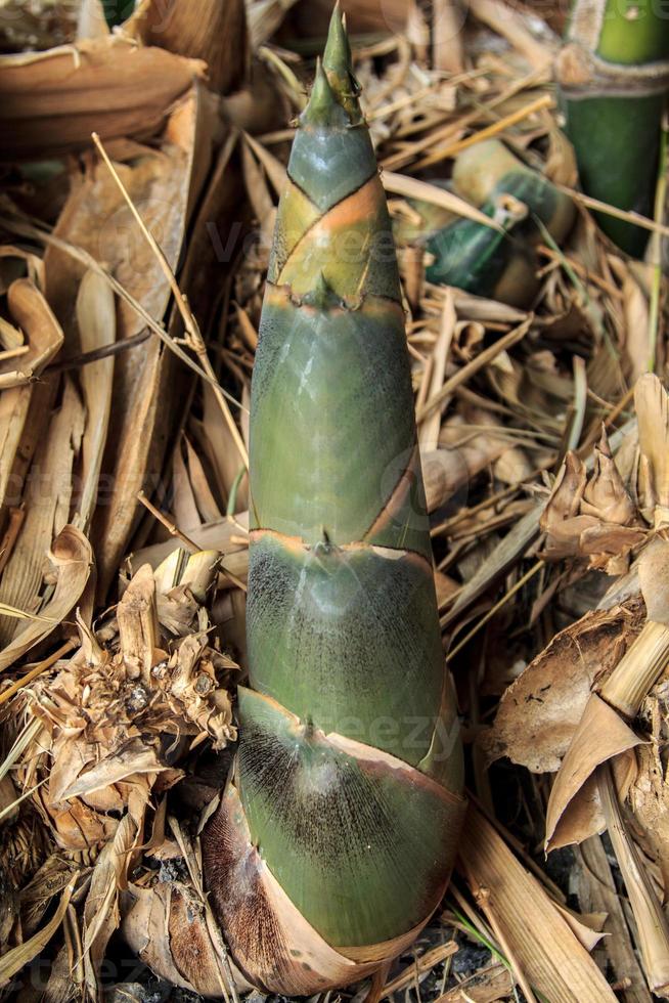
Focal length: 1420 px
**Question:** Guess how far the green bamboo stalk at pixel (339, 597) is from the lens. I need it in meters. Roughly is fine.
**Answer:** 0.36 m

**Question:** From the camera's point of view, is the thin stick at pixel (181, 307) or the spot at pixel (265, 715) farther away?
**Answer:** The thin stick at pixel (181, 307)

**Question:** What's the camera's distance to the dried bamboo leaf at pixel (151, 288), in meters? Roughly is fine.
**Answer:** 0.50 m

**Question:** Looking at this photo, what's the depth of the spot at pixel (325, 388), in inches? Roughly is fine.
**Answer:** 13 in

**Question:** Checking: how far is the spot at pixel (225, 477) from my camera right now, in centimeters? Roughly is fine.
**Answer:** 50 cm

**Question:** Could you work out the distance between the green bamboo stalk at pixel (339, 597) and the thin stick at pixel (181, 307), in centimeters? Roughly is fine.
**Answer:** 15 cm

